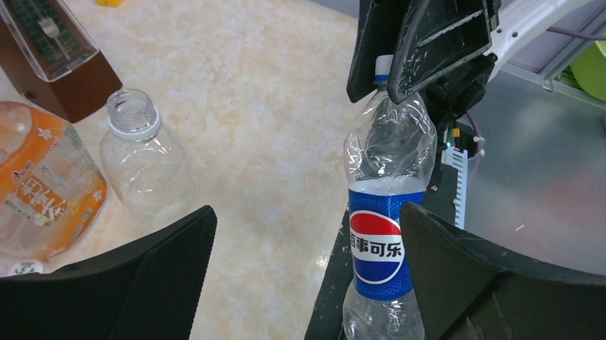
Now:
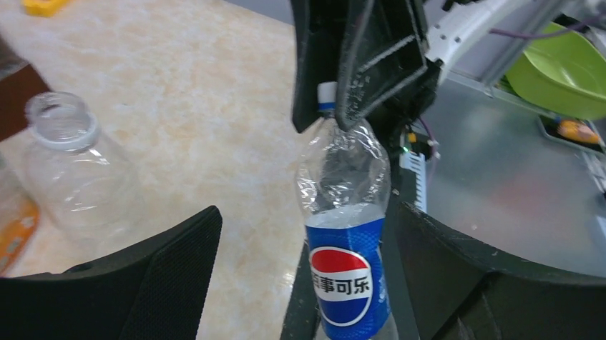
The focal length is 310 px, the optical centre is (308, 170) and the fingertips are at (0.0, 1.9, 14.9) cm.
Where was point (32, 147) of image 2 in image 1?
[106, 135]
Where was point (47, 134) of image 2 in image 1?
[120, 126]
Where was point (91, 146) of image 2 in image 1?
[154, 137]
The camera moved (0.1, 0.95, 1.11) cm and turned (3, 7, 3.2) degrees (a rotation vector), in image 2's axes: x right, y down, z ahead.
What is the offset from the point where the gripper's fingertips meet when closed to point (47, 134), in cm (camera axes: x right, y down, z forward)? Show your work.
Same point in image 1: (120, 126)
Lens distortion: small
Corrected for the turn = (120, 126) rotated by (-3, -7, -3.2) degrees = (63, 152)
Disparity in y = 152 - 134 = 18 px
Pixels from centre = 152 - 170 = -18 px
Depth = (focal length * move down - pixels from centre * move ahead) / disparity = (310 * 0.95 - (-18) * 1.11) / 18 = (294.5 - (-19.98)) / 18 = 314.48 / 18 = 17.5 cm
Right of the camera: about -15.0 cm
Down from the camera: about -2.0 cm
Offset = (right, down, depth) - fingertips = (-15.0, -2.0, 17.5) - (0.0, 1.9, 14.9) = (-15.0, -3.9, 2.6) cm
If I closed now, would that point be between the fingertips? no
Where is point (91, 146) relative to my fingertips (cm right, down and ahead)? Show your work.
Same point in image 1: (154, 137)
Lens distortion: small
Corrected for the turn = (154, 137) rotated by (-3, -7, -3.2) degrees = (103, 162)
Disparity in y = 162 - 146 = 16 px
Pixels from centre = 162 - 170 = -8 px
Depth = (focal length * move down - pixels from centre * move ahead) / disparity = (310 * 0.95 - (-8) * 1.11) / 16 = (294.5 - (-8.88)) / 16 = 303.38 / 16 = 19.0 cm
Right of the camera: about -13.5 cm
Down from the camera: about -1.4 cm
Offset = (right, down, depth) - fingertips = (-13.5, -1.4, 19.0) - (0.0, 1.9, 14.9) = (-13.5, -3.3, 4.1) cm
If I closed now, would that point be between the fingertips? no
